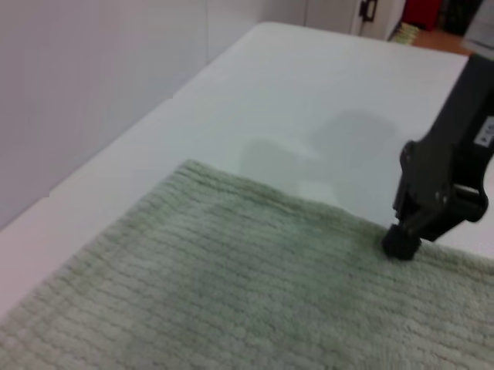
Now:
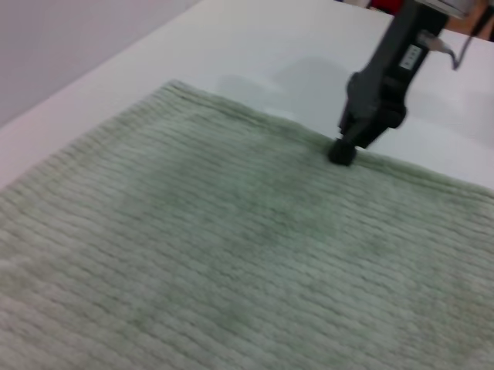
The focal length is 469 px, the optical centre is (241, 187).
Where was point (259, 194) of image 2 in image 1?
[301, 320]
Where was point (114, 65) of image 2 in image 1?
[122, 144]
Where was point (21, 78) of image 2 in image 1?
[9, 182]
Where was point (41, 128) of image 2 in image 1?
[35, 239]
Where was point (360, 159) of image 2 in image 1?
[425, 254]
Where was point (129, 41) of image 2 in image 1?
[139, 112]
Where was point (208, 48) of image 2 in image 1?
[228, 110]
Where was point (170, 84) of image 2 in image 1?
[185, 166]
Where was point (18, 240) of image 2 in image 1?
out of view
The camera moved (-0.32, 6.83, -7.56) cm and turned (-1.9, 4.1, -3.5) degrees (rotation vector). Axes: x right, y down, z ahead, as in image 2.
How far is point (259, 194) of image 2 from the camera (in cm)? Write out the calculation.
Same point in image 1: (301, 320)
Lens distortion: small
With the camera's turn undone = (301, 320) rotated by (1.9, -4.1, 3.5) degrees = (259, 305)
Parallax in y = 305 - 194 = 111 px
Pixels from centre = 305 - 187 = 118 px
Depth = (focal length · move down - pixels from centre · move ahead) / parallax = (469 · 6.83 - 118 · (-7.56)) / 111 = (3203.27 - (-892.08)) / 111 = 4095.35 / 111 = 36.9 cm
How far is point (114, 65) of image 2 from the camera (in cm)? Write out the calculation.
Same point in image 1: (122, 144)
Lens distortion: small
With the camera's turn undone = (122, 144) rotated by (1.9, -4.1, 3.5) degrees = (88, 119)
Parallax in y = 119 - 65 = 54 px
Pixels from centre = 119 - 187 = -68 px
Depth = (focal length · move down - pixels from centre · move ahead) / parallax = (469 · 6.83 - (-68) · (-7.56)) / 54 = (3203.27 - 514.08) / 54 = 2689.19 / 54 = 49.8 cm
